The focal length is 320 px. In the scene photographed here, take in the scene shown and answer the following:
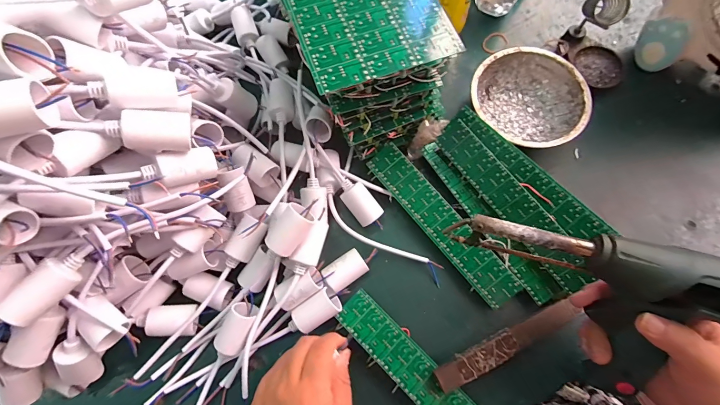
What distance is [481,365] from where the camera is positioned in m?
0.298

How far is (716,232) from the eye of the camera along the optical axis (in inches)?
13.75

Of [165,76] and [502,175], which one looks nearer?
[165,76]

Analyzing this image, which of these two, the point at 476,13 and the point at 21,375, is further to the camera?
the point at 476,13

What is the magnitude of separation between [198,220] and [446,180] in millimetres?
257

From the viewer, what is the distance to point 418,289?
0.346m

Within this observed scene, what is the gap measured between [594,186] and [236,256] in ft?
1.310

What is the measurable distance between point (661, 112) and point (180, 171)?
527 mm

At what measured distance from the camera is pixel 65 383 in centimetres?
30.1

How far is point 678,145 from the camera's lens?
0.379 metres

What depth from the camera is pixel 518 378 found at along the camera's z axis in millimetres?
311

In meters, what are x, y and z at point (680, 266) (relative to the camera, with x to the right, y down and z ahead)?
(0.208, 0.042, 0.210)

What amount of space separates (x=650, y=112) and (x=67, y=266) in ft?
1.995

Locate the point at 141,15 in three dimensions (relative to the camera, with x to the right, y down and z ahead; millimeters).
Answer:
(-195, -167, 289)

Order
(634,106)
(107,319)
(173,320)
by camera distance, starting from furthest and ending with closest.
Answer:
(634,106), (173,320), (107,319)

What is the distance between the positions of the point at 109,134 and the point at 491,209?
0.344 metres

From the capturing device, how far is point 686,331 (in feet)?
0.722

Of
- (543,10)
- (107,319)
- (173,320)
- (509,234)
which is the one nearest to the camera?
(509,234)

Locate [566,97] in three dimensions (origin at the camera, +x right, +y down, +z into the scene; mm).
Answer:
(243, -125, 382)

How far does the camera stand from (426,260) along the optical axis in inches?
13.64

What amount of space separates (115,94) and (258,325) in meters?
0.223

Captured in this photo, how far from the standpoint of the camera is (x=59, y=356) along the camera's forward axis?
10.84 inches

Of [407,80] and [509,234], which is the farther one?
[407,80]
